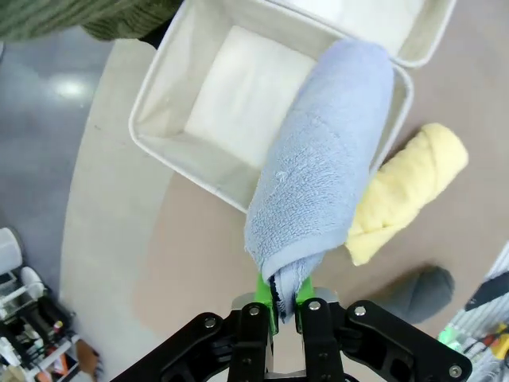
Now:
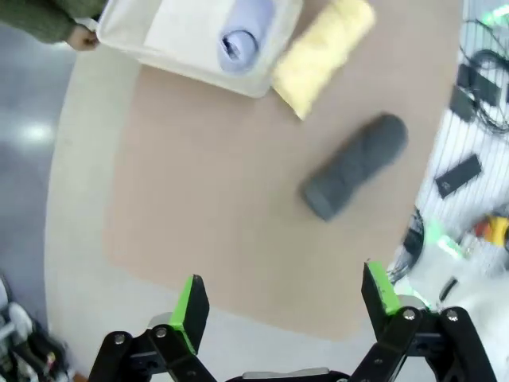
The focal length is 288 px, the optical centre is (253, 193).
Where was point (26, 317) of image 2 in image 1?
[38, 280]
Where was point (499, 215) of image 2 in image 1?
[508, 334]
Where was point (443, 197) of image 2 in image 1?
[465, 309]
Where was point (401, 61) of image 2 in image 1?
[478, 204]
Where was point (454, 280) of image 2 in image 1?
out of view
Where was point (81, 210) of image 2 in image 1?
[107, 197]
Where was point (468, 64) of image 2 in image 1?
out of view
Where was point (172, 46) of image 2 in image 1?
[223, 130]
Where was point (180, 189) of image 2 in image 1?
[215, 283]
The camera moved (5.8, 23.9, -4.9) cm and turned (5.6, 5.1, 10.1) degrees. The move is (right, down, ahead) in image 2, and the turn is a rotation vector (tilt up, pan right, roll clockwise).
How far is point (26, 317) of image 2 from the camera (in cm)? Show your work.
Same point in image 1: (38, 280)
Lens distortion: too large to triangulate
Depth by eye ≈ 181.5 cm
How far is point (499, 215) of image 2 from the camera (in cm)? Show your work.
Same point in image 1: (508, 334)
Lens distortion: too large to triangulate
Depth by eye ≈ 55.3 cm
